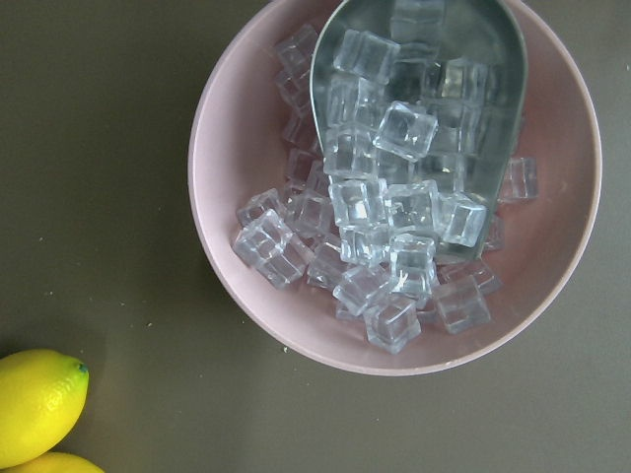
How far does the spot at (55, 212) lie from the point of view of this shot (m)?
0.322m.
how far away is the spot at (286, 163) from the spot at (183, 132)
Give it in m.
0.079m.
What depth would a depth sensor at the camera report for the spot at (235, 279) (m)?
0.233m.
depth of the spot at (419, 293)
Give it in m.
0.231m.
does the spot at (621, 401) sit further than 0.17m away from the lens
Yes.
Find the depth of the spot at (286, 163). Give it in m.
0.295m.
